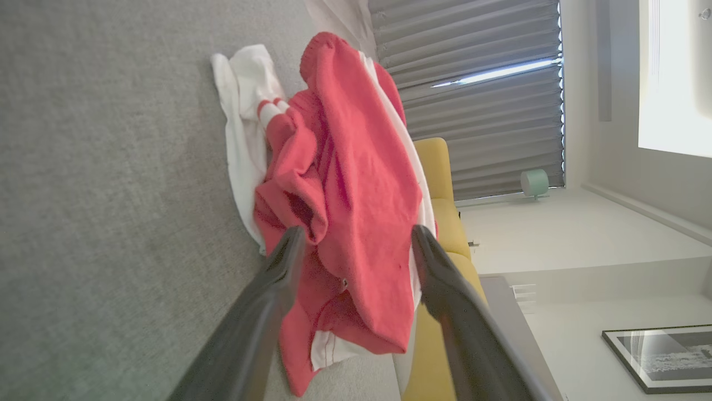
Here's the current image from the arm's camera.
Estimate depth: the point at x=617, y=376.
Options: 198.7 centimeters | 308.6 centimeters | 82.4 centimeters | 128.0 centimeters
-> 128.0 centimeters
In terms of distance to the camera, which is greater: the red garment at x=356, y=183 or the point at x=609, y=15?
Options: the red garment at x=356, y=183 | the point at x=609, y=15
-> the point at x=609, y=15
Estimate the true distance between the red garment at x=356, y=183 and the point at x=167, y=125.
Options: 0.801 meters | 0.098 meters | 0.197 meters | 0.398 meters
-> 0.098 meters
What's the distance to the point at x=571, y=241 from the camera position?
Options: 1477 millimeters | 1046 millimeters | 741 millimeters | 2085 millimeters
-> 2085 millimeters
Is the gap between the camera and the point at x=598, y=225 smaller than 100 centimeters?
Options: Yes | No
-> No
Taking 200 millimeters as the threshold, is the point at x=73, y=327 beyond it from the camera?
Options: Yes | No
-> No
